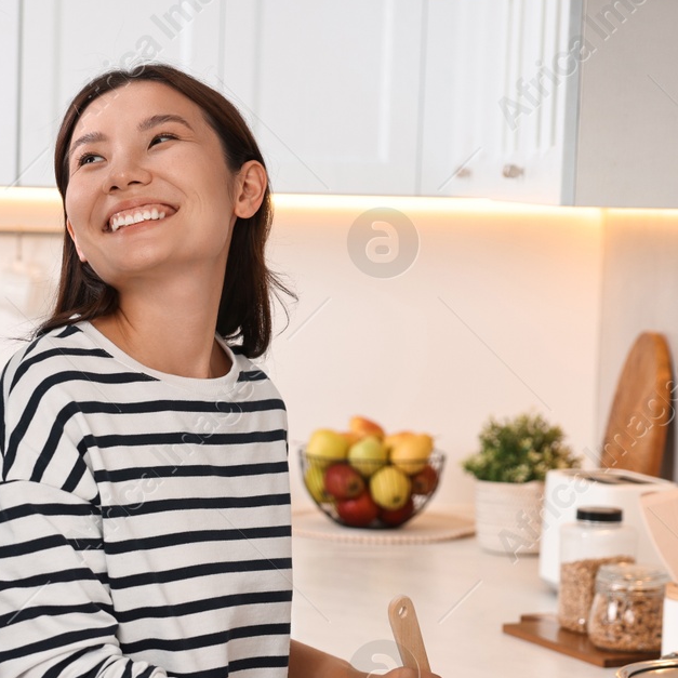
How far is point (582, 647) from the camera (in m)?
2.098
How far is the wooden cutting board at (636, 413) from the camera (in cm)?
262.1
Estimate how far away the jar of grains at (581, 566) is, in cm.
221.1
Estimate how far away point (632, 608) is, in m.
2.021
